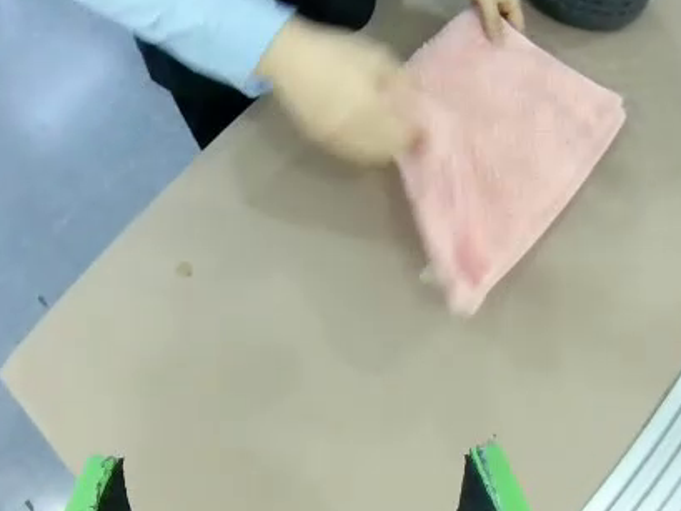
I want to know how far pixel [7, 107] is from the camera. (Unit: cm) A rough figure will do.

200 cm

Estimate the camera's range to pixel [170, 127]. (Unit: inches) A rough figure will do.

73 in

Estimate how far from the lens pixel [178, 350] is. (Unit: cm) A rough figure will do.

64 cm

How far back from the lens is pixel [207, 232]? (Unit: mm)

695 mm

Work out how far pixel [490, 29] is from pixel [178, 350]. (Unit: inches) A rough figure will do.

21 in

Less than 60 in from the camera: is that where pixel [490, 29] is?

Yes

